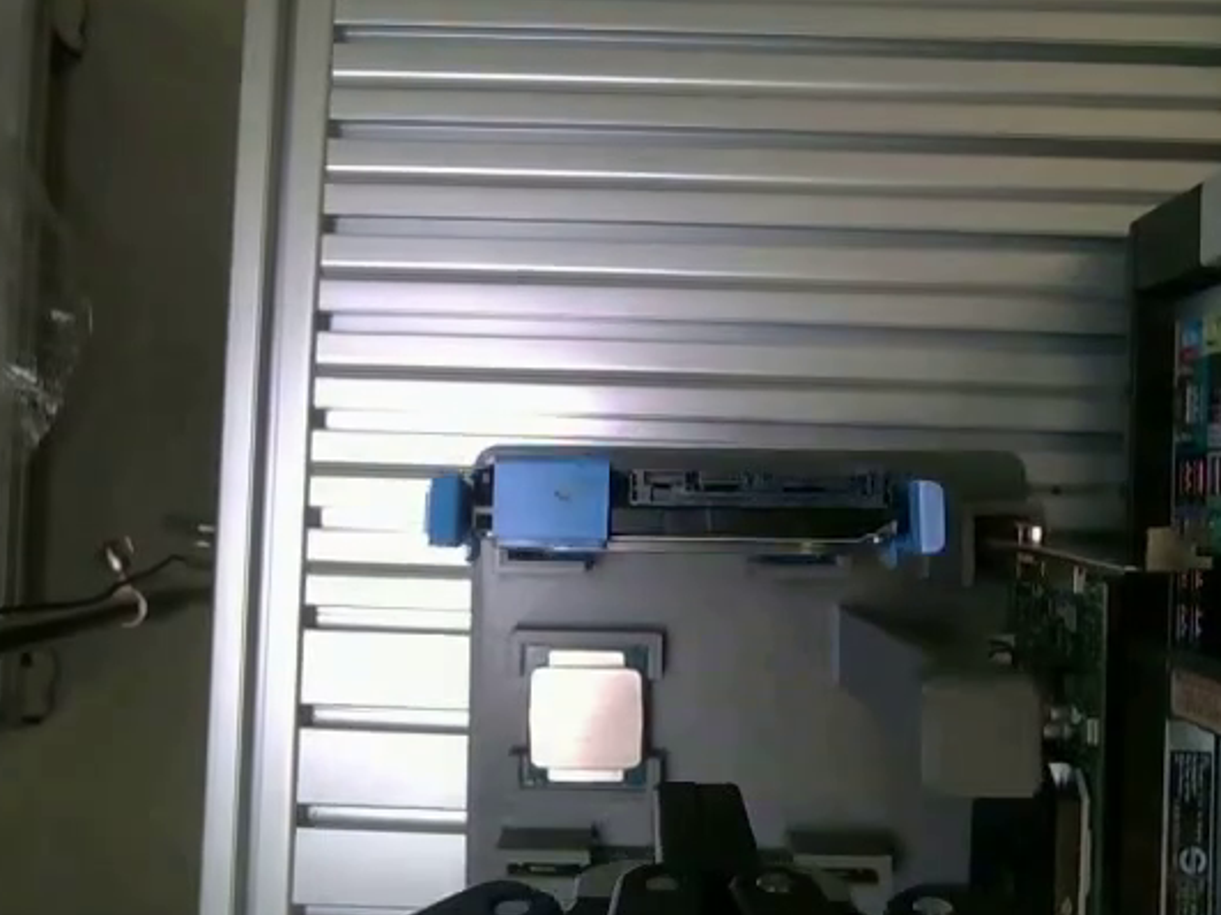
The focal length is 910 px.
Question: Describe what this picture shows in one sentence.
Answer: A black gripper is above a dark grey tray holding a silver-topped processor chip and a black part with blue ends, on a ridged metal surface with a green circuit board at the right.

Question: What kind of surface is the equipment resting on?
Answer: A slotted, silver metal table

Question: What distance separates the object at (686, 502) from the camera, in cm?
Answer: 20.3 cm

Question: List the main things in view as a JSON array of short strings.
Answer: ["processor chip", "black and blue computer part", "dark grey fixture tray", "green circuit board", "black gripper", "slotted metal surface", "dark cable"]

